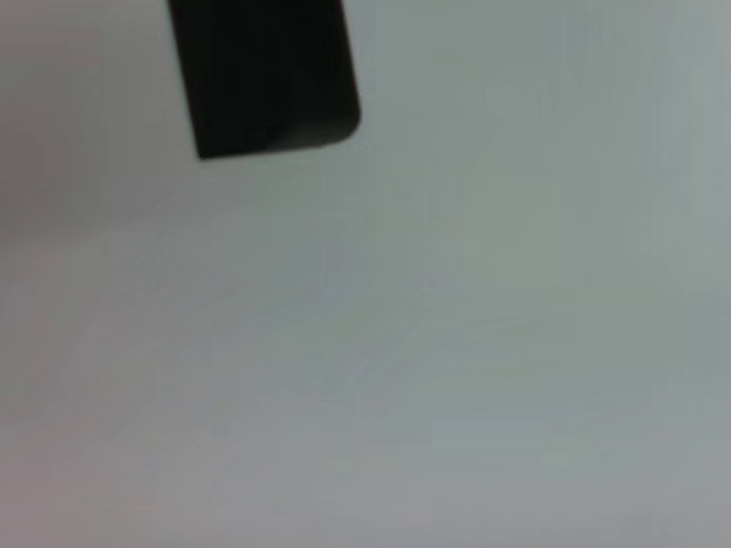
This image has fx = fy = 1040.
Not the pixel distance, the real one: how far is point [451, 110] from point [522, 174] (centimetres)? 2.4 cm or so.
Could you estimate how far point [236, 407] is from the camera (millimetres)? Point [236, 407] sits about 224 mm away.
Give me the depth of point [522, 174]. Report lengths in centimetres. About 24.2 cm from the camera.
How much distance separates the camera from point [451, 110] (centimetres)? 24.9 cm or so.
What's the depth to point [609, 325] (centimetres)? Looks like 22.7 cm.
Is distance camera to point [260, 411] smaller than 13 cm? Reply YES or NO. NO
